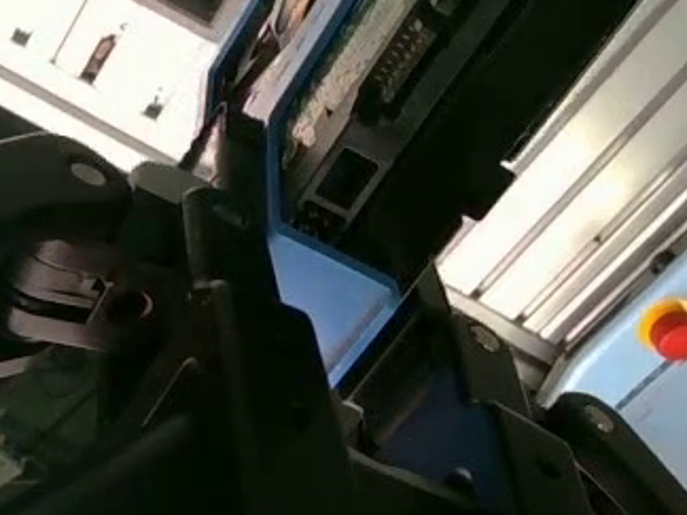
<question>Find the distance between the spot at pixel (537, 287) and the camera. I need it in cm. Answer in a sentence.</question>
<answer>The range from the camera to the spot at pixel (537, 287) is 56.1 centimetres.</answer>
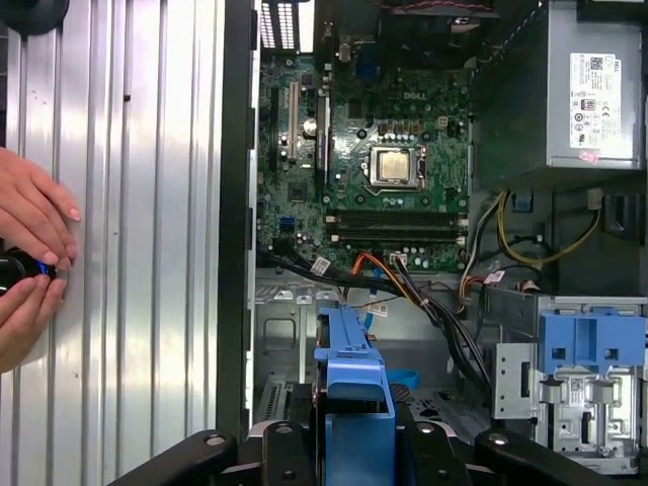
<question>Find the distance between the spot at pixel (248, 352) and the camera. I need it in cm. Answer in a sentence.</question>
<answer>The range from the camera to the spot at pixel (248, 352) is 30.6 centimetres.</answer>
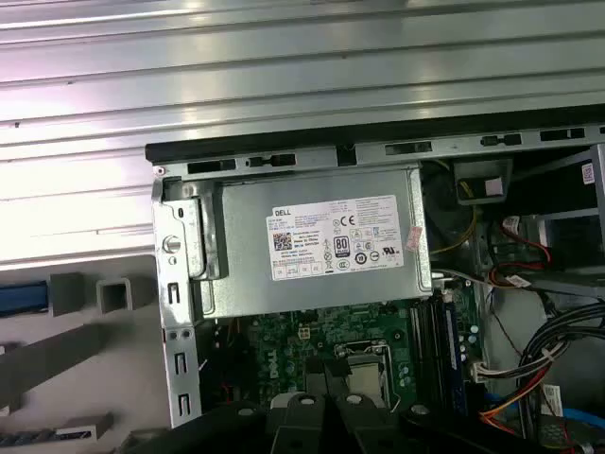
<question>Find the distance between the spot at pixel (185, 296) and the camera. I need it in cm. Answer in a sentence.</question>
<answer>The range from the camera to the spot at pixel (185, 296) is 20.4 centimetres.</answer>
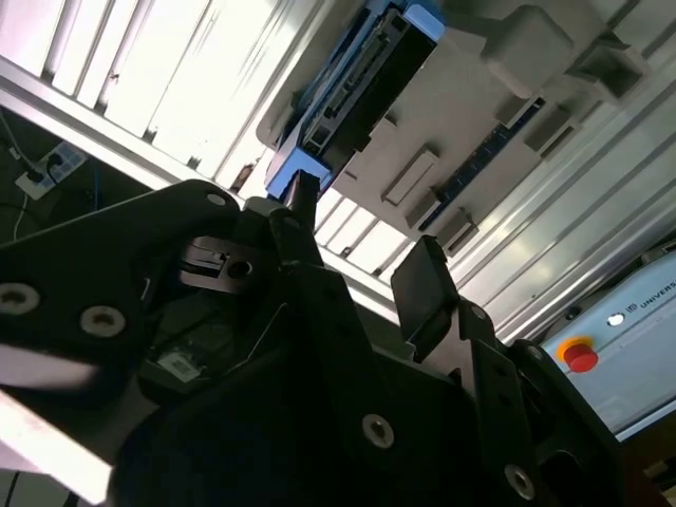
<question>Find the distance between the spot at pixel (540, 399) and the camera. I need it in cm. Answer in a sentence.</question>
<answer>The range from the camera to the spot at pixel (540, 399) is 11.5 centimetres.</answer>
